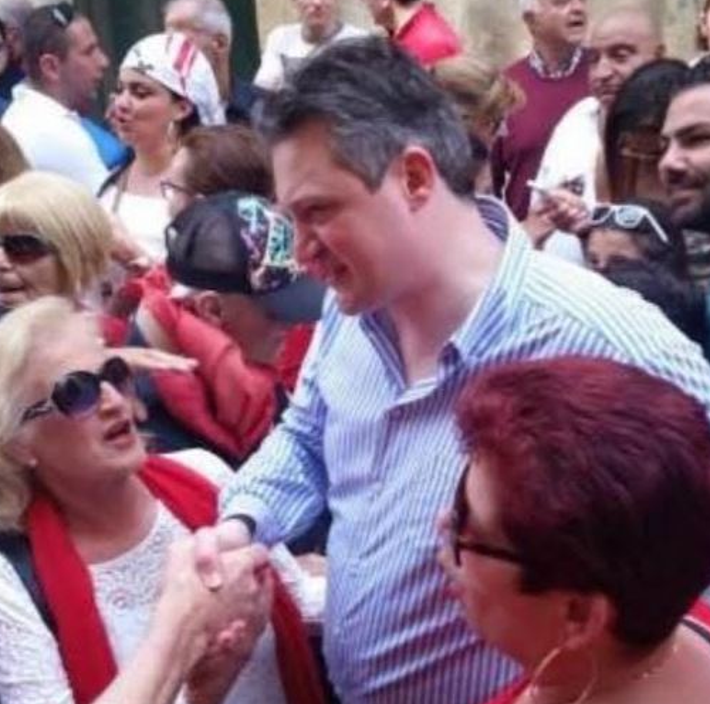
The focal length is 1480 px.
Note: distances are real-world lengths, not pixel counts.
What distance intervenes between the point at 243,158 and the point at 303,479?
1526 mm

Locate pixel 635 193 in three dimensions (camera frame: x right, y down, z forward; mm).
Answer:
(710, -401, 3754)

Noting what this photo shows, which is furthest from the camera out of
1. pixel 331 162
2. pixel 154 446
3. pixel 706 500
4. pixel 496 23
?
pixel 496 23

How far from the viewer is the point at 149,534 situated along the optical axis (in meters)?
2.43

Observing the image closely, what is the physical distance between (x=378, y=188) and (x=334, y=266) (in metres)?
0.13

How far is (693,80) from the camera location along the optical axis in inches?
120

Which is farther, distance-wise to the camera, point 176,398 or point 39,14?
point 39,14

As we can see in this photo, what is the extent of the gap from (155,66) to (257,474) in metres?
3.02

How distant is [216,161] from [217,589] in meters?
1.83

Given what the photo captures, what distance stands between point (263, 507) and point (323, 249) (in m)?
0.50

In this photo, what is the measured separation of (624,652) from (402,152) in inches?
32.7

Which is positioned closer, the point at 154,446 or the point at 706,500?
the point at 706,500

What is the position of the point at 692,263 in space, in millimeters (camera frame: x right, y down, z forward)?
(707, -186, 3102)

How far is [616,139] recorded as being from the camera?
3.82 m

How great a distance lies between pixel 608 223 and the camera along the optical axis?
324 cm

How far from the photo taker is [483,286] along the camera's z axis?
2044 mm

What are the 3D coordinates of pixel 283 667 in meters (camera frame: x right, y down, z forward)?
(-0.12, 0.53, 2.46)

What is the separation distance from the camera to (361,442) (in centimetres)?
217

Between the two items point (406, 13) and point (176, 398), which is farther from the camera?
point (406, 13)

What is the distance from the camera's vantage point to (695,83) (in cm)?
301

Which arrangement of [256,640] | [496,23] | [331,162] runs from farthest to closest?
[496,23], [256,640], [331,162]

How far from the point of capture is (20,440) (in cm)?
234

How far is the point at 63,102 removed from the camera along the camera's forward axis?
6216 millimetres
